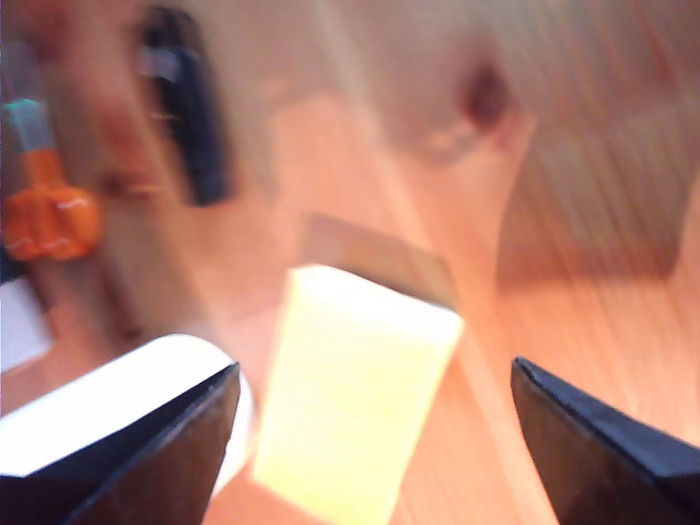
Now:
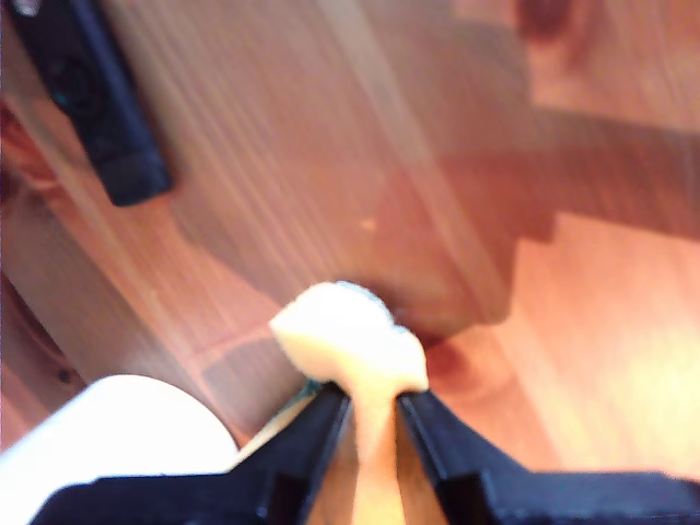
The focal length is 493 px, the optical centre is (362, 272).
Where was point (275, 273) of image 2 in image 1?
[295, 264]
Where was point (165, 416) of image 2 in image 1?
[205, 365]
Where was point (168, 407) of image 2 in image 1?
[208, 359]
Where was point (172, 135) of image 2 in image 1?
[241, 163]
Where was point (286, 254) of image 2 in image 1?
[304, 250]
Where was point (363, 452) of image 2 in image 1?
moved
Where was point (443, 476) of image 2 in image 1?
on the gripper
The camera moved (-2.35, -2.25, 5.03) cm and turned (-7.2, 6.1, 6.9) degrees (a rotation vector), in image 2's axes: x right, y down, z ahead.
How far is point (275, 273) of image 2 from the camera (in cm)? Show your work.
Same point in image 1: (295, 264)
Lens distortion: small
With the camera's turn undone = (295, 264) rotated by (7.2, -6.1, -6.9) degrees = (235, 212)
Parallax in y = 212 − 273 = -61 px
Pixels from centre = 212 − 272 = -60 px
Depth = (focal length × move down − pixels from centre × move ahead) ÷ parallax = (493 × (-2.25) − (-60) × 5.03) ÷ (-61) = (-1109.25 − (-301.8)) ÷ (-61) = -807.45 ÷ (-61) = 13.2 cm
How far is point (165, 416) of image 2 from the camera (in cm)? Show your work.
Same point in image 1: (205, 365)
Lens distortion: small
With the camera's turn undone = (205, 365) rotated by (7.2, -6.1, -6.9) degrees = (158, 326)
Parallax in y = 326 − 416 = -90 px
Pixels from centre = 326 − 272 = 54 px
Depth = (focal length × move down − pixels from centre × move ahead) ÷ parallax = (493 × (-2.25) − 54 × 5.03) ÷ (-90) = (-1109.25 − 271.62) ÷ (-90) = -1380.87 ÷ (-90) = 15.3 cm
